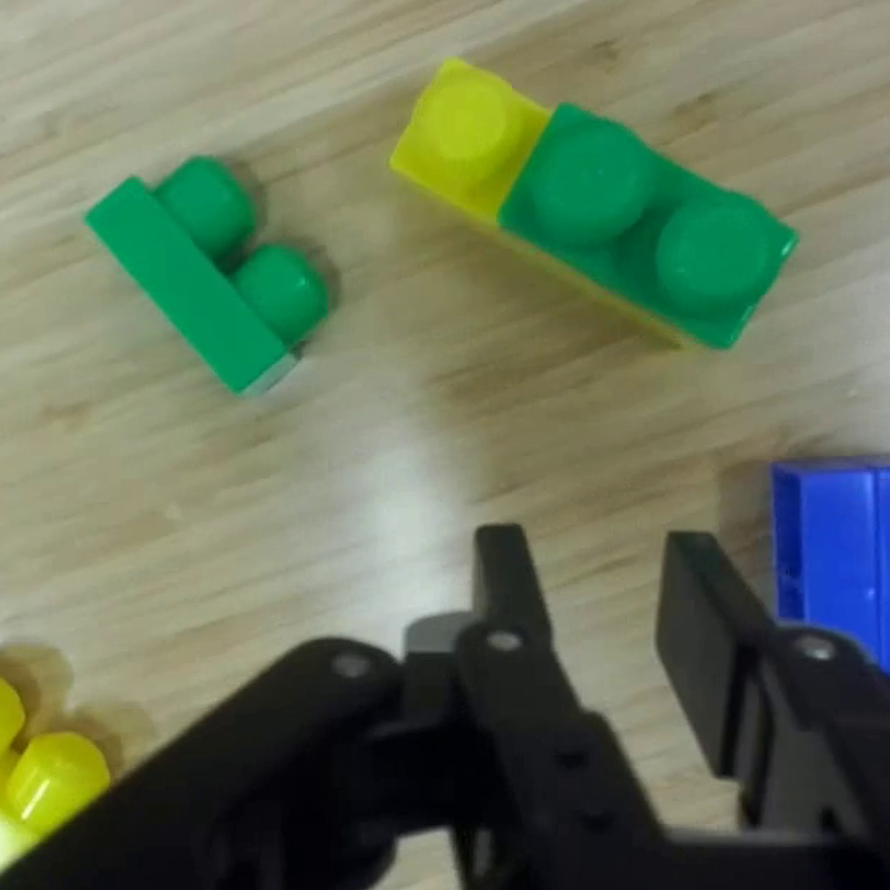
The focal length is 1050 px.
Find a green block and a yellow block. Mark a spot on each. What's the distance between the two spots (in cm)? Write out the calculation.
Green block: at (652, 223), depth ≈ 24.2 cm
Yellow block: at (460, 130), depth ≈ 24.7 cm
Difference across the image ≈ 4.9 cm
Depth difference = 24.7 - 24.2 = 0.5 cm
Distance = sqrt(difference across the image^2 + depth difference^2) = sqrt(4.9^2 + 0.5^2) = 4.9 cm
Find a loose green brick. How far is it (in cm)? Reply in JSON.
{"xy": [190, 281], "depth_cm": 28.2}
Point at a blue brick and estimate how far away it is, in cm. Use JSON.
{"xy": [864, 552], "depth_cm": 27.4}
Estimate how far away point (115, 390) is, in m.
0.317
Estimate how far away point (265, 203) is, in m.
0.308
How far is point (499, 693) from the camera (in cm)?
11.2
